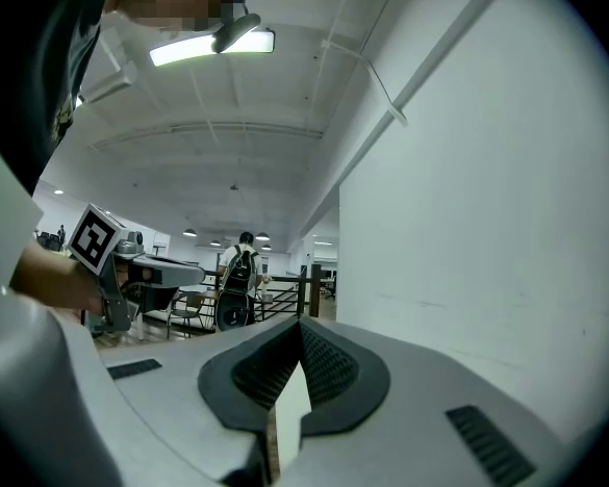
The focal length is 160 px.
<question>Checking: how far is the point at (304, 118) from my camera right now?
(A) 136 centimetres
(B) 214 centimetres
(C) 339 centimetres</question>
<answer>(B) 214 centimetres</answer>
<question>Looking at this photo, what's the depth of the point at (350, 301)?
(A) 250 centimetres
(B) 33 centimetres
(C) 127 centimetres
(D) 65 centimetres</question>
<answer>(C) 127 centimetres</answer>
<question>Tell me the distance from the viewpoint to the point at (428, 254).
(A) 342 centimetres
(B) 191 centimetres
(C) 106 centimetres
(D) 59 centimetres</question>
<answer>(D) 59 centimetres</answer>
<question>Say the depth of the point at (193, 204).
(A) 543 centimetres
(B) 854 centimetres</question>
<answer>(A) 543 centimetres</answer>
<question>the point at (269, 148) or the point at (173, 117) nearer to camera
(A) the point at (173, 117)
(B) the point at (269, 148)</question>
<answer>(A) the point at (173, 117)</answer>
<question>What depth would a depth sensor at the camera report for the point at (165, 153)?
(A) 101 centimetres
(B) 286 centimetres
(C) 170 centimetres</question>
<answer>(B) 286 centimetres</answer>
